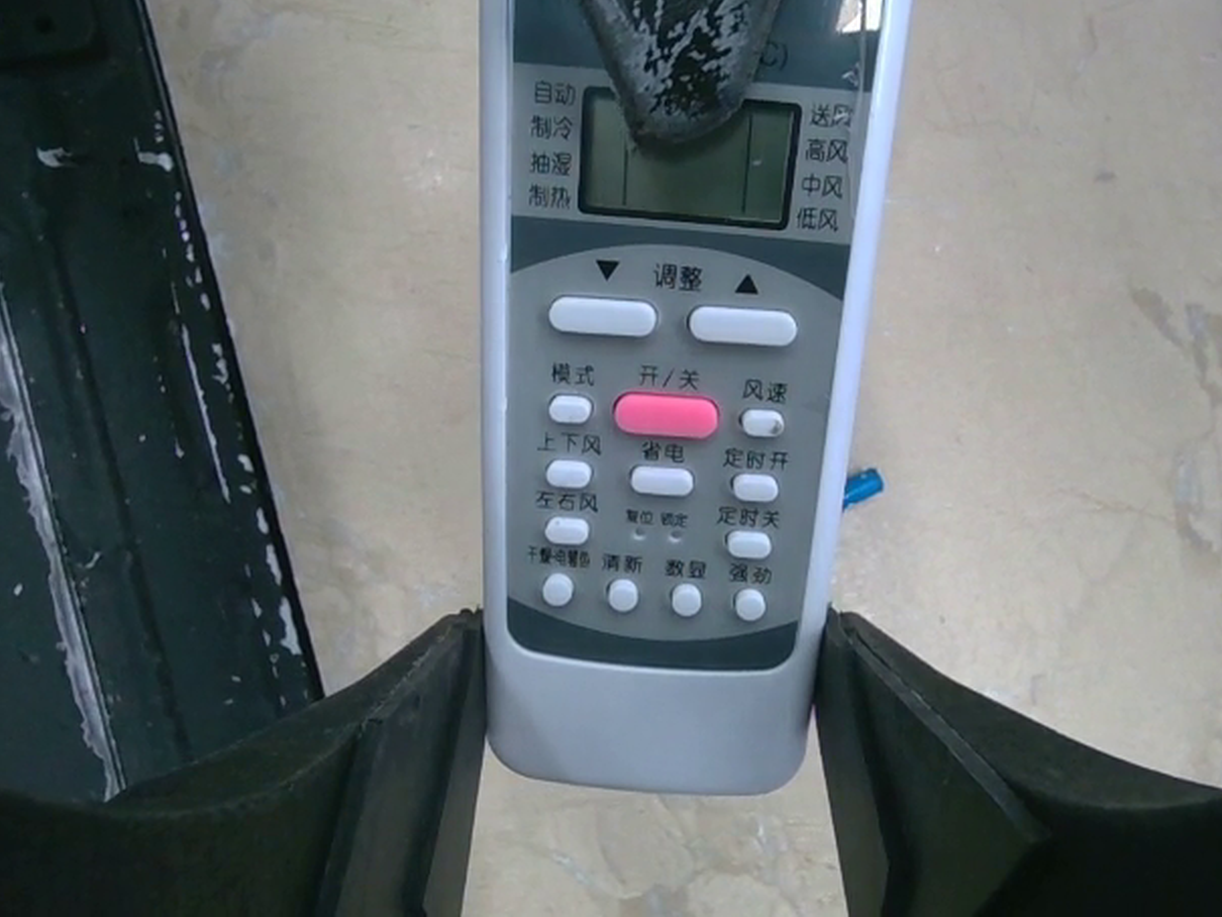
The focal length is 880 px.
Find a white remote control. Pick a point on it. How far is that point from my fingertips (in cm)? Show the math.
Where the fingertips would meet: pixel (655, 600), depth ≈ 14.8 cm
White remote control: pixel (677, 261), depth ≈ 11.4 cm
Ahead = object depth - fingertip depth = 11.4 - 14.8 = -3.4 cm
Right of the fingertips ≈ 0.3 cm
Down from the fingertips ≈ -5.0 cm
Straight-line distance = √(ahead² + right² + down²) = √((-3.4)² + 0.3² + (-5.0)²) = 6.1 cm
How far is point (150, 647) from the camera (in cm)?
27.9
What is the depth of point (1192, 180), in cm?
40.4
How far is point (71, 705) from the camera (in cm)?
26.9
